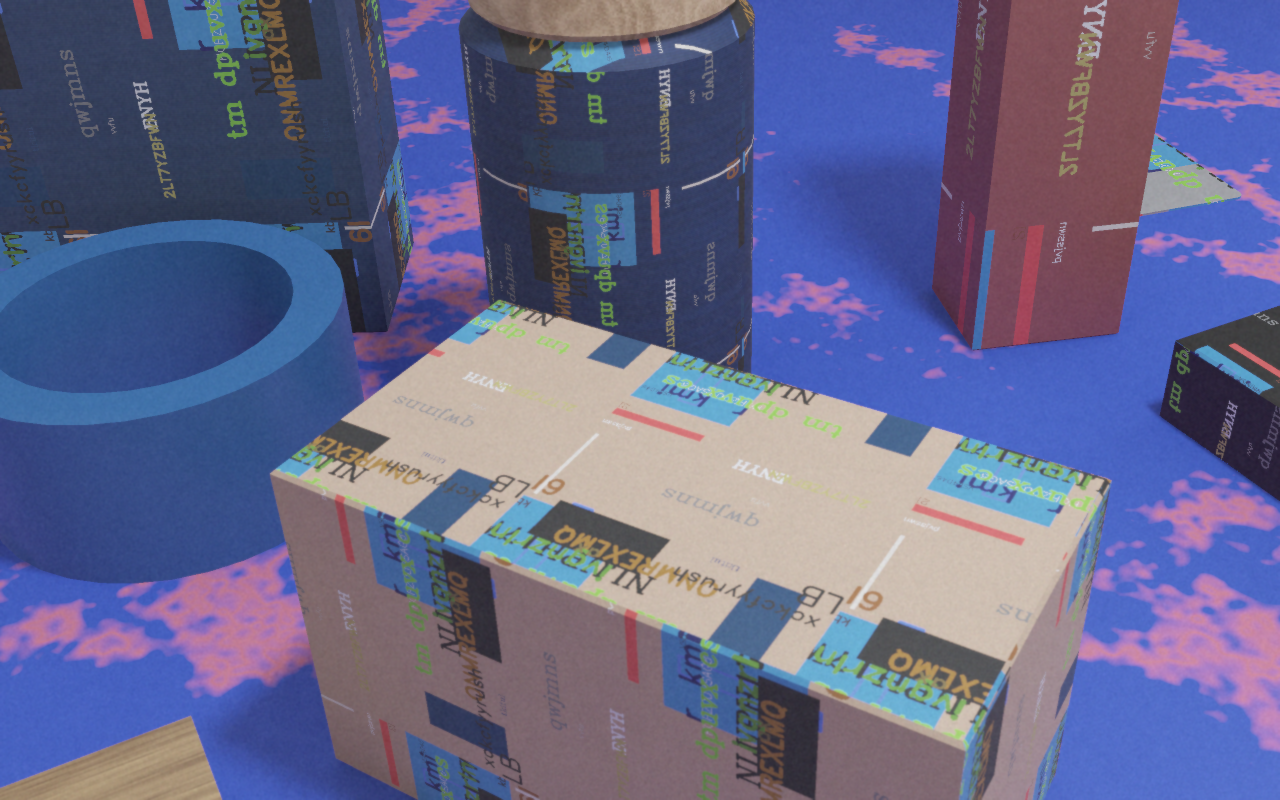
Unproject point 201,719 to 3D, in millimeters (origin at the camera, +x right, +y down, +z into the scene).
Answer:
(-96, 70, 310)

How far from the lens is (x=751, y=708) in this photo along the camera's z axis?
0.216 meters

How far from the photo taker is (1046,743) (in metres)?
0.264

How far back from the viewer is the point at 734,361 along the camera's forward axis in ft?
1.209

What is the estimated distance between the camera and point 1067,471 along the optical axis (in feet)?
0.807

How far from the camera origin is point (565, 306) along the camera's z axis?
34.3cm

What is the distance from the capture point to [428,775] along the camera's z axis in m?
0.281

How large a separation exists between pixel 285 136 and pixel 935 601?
259 millimetres

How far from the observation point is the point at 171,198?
41.6 cm

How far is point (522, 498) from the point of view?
245 millimetres

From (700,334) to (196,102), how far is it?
0.534 feet

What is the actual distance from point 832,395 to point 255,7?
0.193 meters

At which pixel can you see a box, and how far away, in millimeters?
(679,583), 226 millimeters

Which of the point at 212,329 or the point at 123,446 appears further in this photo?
the point at 212,329

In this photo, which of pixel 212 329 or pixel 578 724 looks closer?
pixel 578 724

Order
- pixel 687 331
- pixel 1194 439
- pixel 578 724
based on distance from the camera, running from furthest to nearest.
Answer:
pixel 1194 439, pixel 687 331, pixel 578 724

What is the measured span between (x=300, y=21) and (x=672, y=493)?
0.686ft

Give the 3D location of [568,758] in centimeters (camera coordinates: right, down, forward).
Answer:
(-1.3, 6.4, 25.1)
